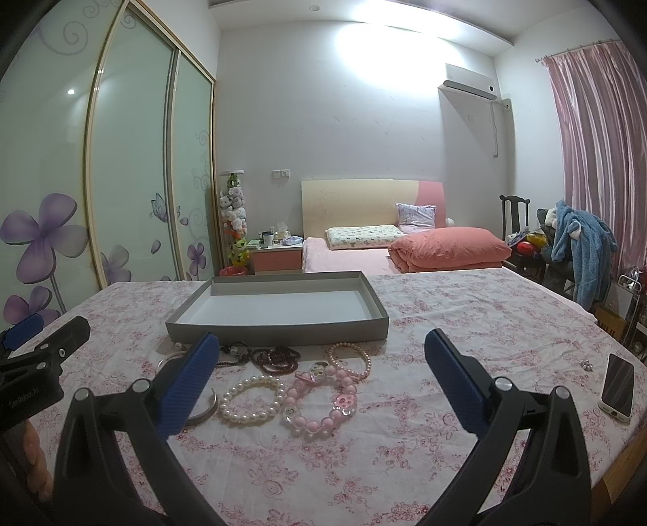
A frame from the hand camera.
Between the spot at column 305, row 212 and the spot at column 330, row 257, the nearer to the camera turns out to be the spot at column 330, row 257.
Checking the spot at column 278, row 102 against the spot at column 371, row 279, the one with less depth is the spot at column 371, row 279.
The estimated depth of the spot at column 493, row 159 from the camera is 2.3 metres.
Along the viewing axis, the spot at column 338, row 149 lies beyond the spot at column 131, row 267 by 1.2 metres.
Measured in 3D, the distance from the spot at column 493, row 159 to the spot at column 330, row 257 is 2.5 metres.
